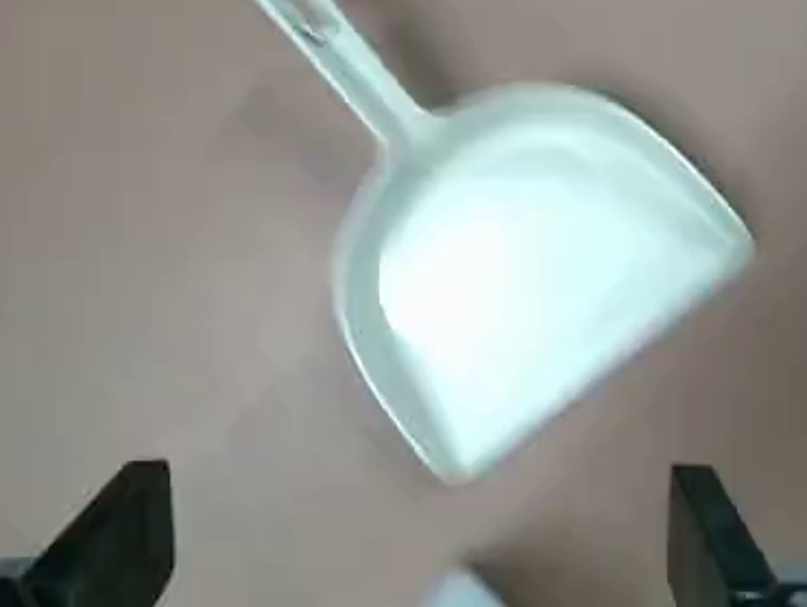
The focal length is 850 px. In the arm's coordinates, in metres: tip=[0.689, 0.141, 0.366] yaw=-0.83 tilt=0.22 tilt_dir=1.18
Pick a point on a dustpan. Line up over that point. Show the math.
Dustpan: pixel (520, 256)
Where the gripper would land: (524, 327)
Gap right in the picture: about -0.002 m
Gap up in the picture: about 0.044 m
Picture right, in the arm's axes = (cos(yaw), sin(yaw)) = (cos(-0.83), sin(-0.83)) = (0.675, -0.738)
Picture up, in the arm's axes = (-sin(yaw), cos(yaw)) = (0.738, 0.675)
Move = gap right * picture right + gap up * picture up = -0.002 * (0.675, -0.738) + 0.044 * (0.738, 0.675) = (0.031, 0.031) m
Target = tip + move = (0.689, 0.141) + (0.031, 0.031) = (0.720, 0.172) m
Length of the move = sqrt(0.031^2 + 0.031^2) = 0.044 m
Lined up before the move (within 0.02 m)? 0.044 >= 0.02, so no
